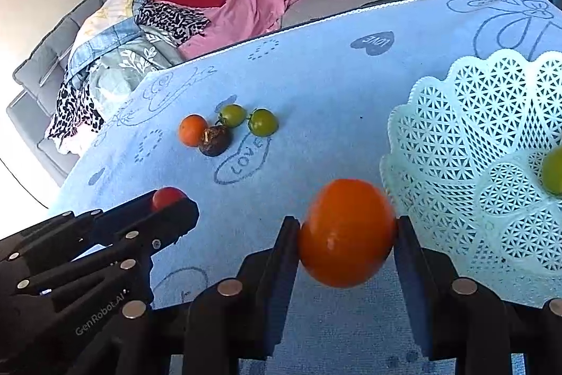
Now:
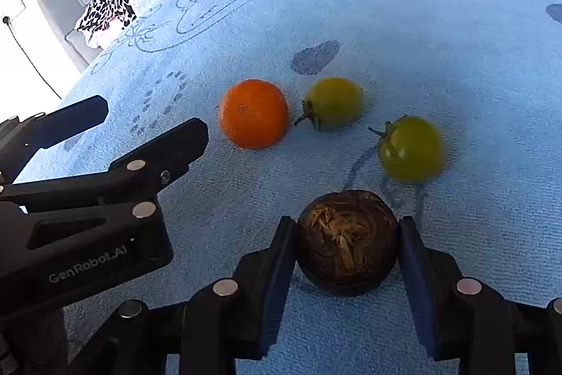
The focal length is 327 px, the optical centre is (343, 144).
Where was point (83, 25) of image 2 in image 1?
[52, 133]
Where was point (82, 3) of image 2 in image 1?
[48, 114]
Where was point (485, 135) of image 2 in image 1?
[298, 111]
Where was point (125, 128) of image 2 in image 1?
[131, 162]
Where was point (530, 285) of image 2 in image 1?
[314, 155]
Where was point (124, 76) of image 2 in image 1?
[121, 140]
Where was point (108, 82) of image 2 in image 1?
[111, 146]
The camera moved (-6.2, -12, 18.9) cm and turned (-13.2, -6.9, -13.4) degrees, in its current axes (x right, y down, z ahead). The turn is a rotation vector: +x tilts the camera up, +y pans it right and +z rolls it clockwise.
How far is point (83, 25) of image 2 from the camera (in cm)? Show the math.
Match in image 1: (52, 133)
Lens distortion: too large to triangulate
Depth by eye ≈ 107.8 cm
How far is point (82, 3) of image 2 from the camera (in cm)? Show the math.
Match in image 1: (48, 114)
Lens distortion: too large to triangulate
Depth by eye ≈ 110.9 cm
